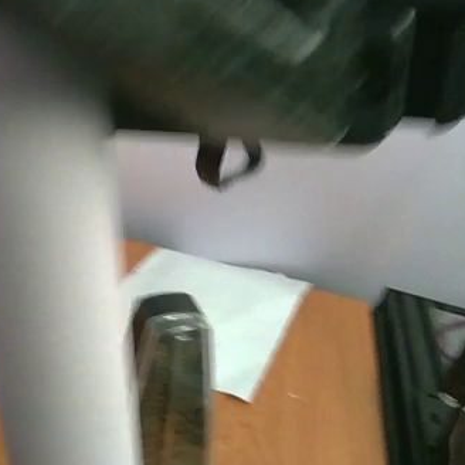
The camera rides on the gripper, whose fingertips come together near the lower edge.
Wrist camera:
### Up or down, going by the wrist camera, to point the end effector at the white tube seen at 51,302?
up

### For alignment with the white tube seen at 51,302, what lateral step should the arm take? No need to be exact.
16 millimetres left

